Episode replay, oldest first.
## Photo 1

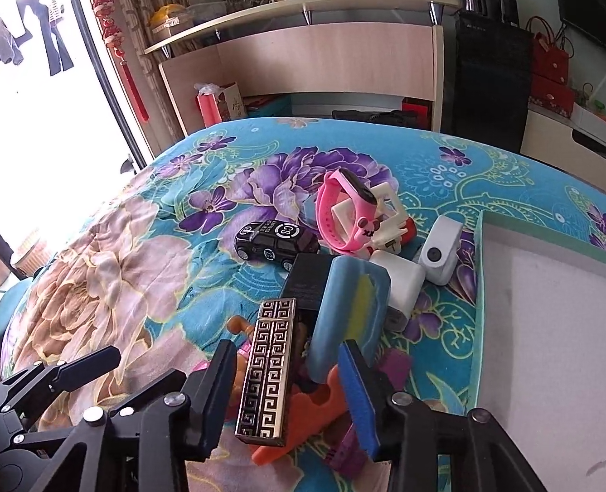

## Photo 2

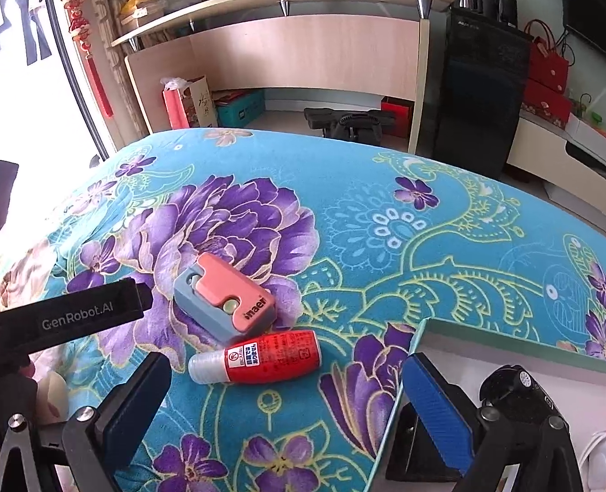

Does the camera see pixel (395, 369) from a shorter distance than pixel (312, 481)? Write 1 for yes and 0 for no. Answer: 0
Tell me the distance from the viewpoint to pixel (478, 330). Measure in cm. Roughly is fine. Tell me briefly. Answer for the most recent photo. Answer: 13cm.
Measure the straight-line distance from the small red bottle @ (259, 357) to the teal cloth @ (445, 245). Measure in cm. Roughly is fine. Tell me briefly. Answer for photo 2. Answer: I'd say 16cm.
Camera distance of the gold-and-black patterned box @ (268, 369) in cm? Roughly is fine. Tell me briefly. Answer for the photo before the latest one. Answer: Depth: 12cm.
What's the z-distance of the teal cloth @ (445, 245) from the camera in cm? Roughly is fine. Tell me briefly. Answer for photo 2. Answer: Looks like 20cm.
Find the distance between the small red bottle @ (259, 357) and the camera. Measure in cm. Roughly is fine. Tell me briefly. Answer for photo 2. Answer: Roughly 14cm.
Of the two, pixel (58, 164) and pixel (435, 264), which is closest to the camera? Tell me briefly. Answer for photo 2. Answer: The closer one is pixel (435, 264).
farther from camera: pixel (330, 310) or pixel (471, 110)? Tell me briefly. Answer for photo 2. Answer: Looks like pixel (471, 110).
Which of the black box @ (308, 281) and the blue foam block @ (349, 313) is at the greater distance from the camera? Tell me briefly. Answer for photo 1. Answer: The black box is further away.
